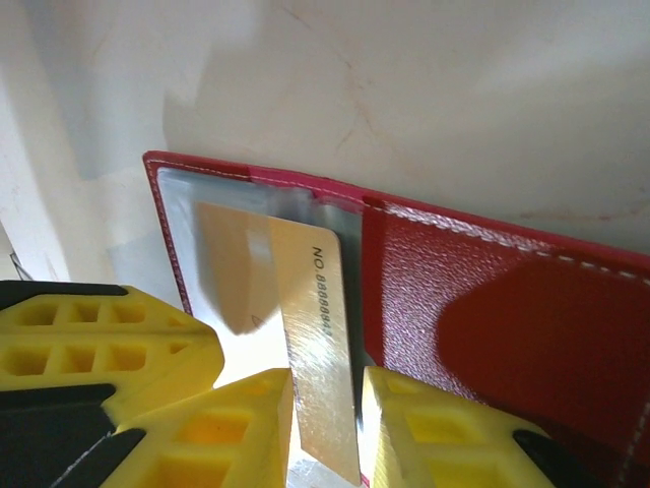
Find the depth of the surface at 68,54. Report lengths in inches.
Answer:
6.9 inches from the camera.
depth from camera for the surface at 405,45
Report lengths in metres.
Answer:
It's roughly 0.072 metres from the lens.
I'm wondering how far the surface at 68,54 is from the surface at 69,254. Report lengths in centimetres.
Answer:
Approximately 20.1 centimetres.
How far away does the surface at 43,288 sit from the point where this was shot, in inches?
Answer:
Close to 5.1 inches.
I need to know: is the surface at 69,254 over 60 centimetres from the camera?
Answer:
nope
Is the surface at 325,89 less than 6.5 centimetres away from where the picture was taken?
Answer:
nope
